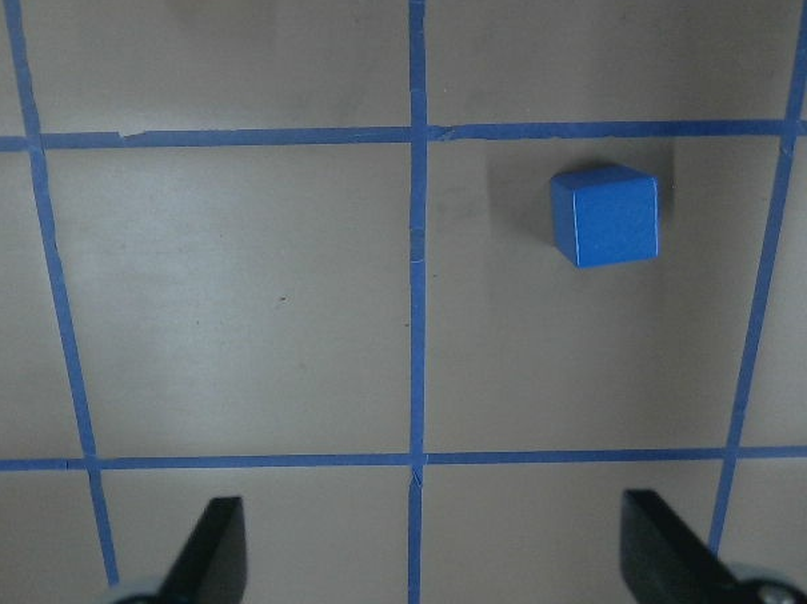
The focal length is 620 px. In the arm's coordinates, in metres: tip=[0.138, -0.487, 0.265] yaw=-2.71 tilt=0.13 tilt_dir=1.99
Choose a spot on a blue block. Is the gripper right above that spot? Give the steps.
Blue block: at (603, 207)
Where the gripper would land: (401, 273)
Gap right in the picture ≈ 0.116 m
Gap up in the picture ≈ 0.049 m
Picture right, in the arm's axes = (cos(yaw), sin(yaw)) = (cos(-2.71), sin(-2.71)) = (-0.908, -0.418)
Picture up, in the arm's axes = (-sin(yaw), cos(yaw)) = (0.418, -0.908)
Move = gap right × picture right + gap up × picture up = 0.116 × (-0.908, -0.418) + 0.049 × (0.418, -0.908) = (-0.085, -0.093) m
Goal = tip + move = (0.138, -0.487) + (-0.085, -0.093) = (0.053, -0.580) m
Length of the move = √((-0.085)² + (-0.093)²) = 0.126 m
Lined up (within 0.02 m)? 0.126 ≥ 0.02, so no
